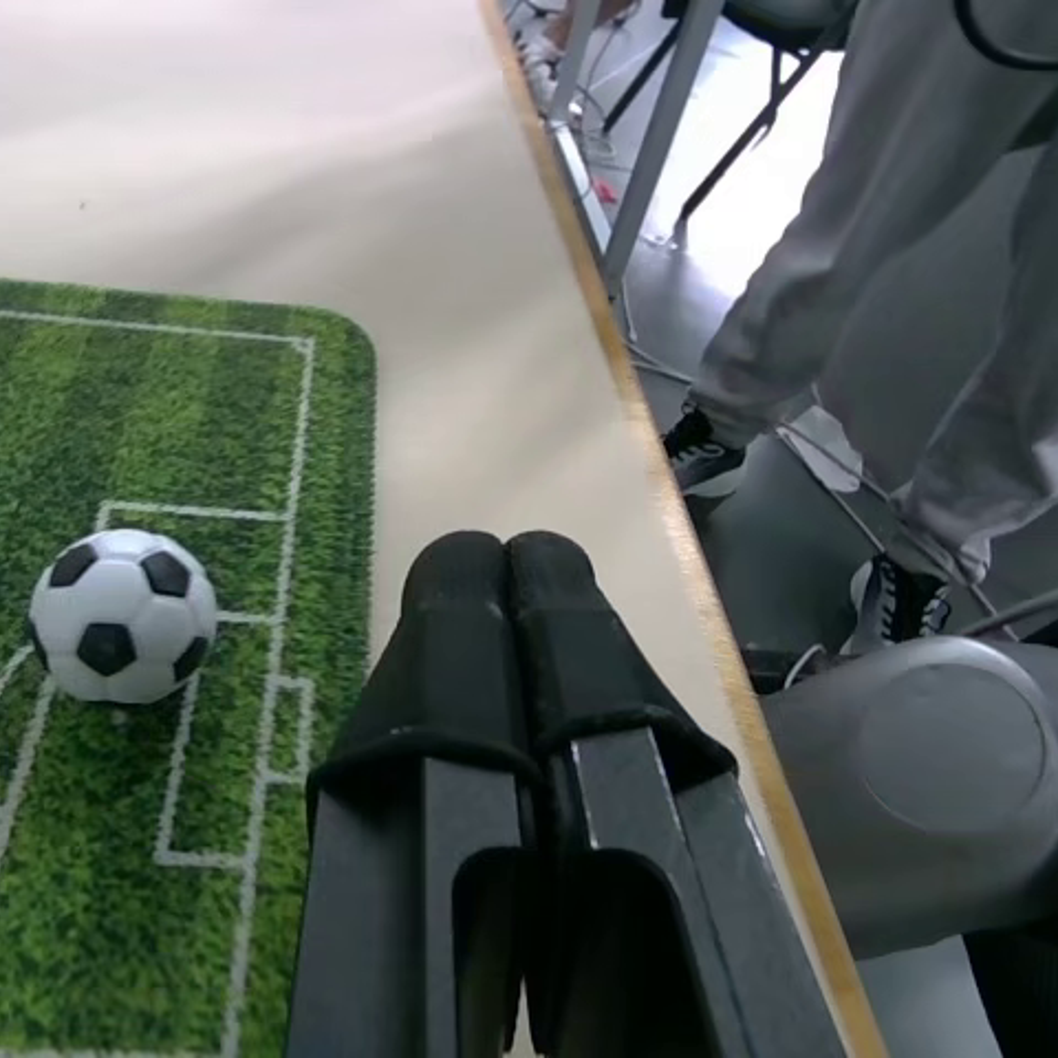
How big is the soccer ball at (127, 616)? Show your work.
True size ≈ 2.4 cm
Edge pixels: (29, 616), (214, 616)
Size in the image = 214 - 29 = 185 px
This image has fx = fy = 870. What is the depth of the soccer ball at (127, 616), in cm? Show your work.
Distance = focal length × true size / size in the image = 870 × 2.4 / 185 = 11.3 cm
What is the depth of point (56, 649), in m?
0.114
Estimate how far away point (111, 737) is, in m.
0.126
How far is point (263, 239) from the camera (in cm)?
21.1
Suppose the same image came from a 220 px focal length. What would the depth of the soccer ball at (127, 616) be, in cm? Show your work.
Distance = focal length × true size / size in the image = 220 × 2.4 / 185 = 2.9 cm
